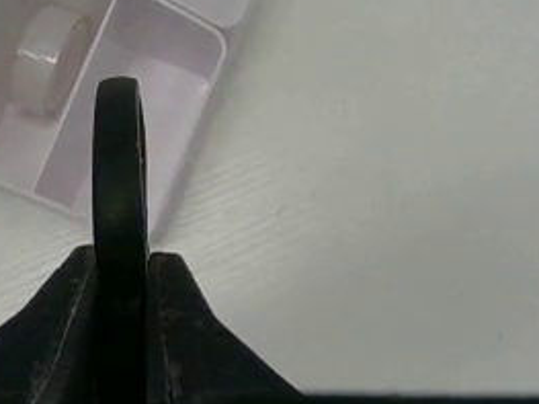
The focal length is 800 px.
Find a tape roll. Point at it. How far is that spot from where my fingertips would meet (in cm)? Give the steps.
Where the fingertips would meet: pixel (130, 268), depth ≈ 14.9 cm
Tape roll: pixel (56, 39), depth ≈ 35.9 cm
Forward = object depth - fingertip depth = 35.9 - 14.9 = 21.0 cm
Right of the fingertips ≈ -4.1 cm
Down from the fingertips ≈ -7.8 cm
Distance = √(forward² + right² + down²) = √(21.0² + (-4.1)² + (-7.8)²) = 22.8 cm
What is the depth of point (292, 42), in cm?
40.8
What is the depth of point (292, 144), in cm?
40.0
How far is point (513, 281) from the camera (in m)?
0.387
